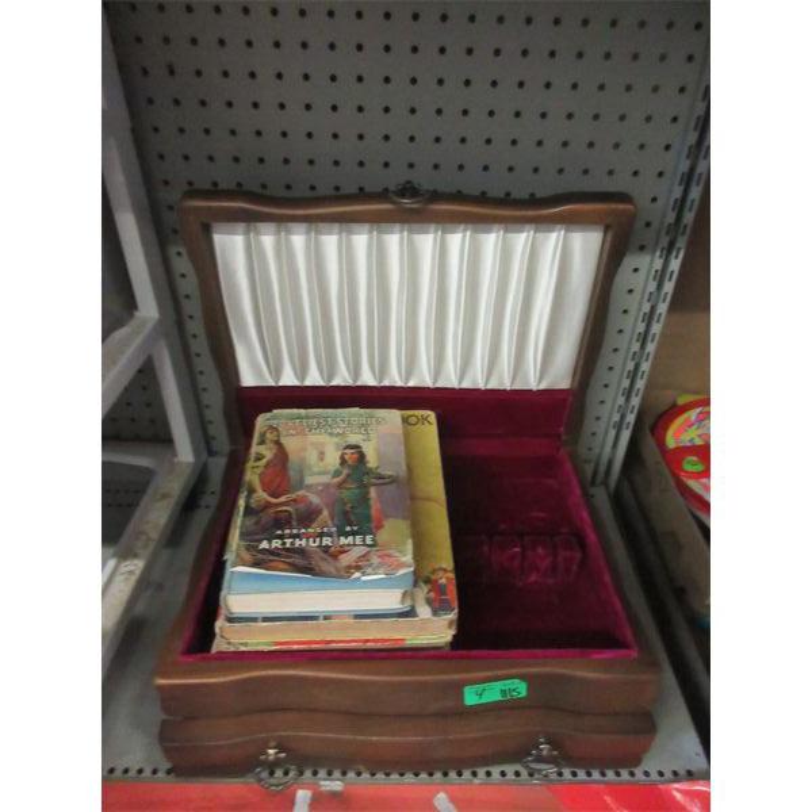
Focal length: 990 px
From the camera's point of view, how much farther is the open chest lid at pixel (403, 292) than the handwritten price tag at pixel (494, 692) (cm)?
12.1 centimeters.
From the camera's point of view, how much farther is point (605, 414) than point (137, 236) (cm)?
16.6 centimeters.
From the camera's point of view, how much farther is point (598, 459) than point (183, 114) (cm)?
21.6 centimeters.
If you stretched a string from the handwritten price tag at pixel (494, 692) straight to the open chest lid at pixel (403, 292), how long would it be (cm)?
34.1 centimeters.
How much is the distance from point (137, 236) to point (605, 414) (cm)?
47.1 centimeters.
